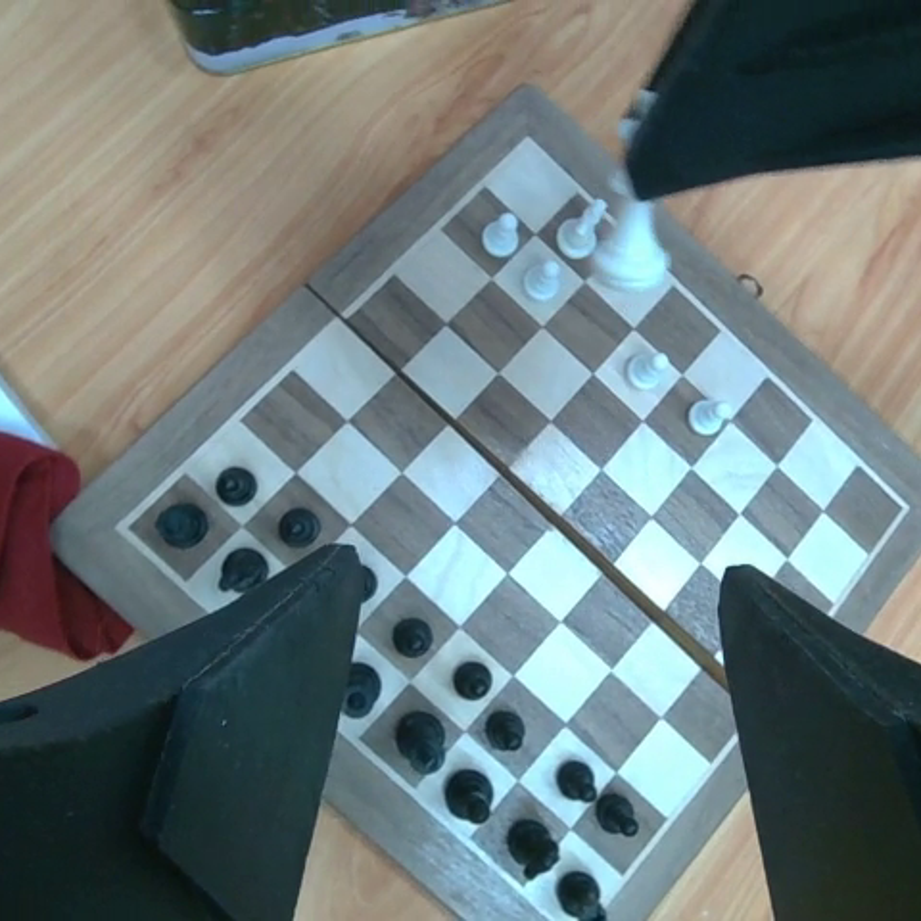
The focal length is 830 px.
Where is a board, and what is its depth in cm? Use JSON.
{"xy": [804, 497], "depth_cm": 38.5}
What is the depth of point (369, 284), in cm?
35.1
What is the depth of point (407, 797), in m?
0.332
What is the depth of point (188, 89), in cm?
37.2
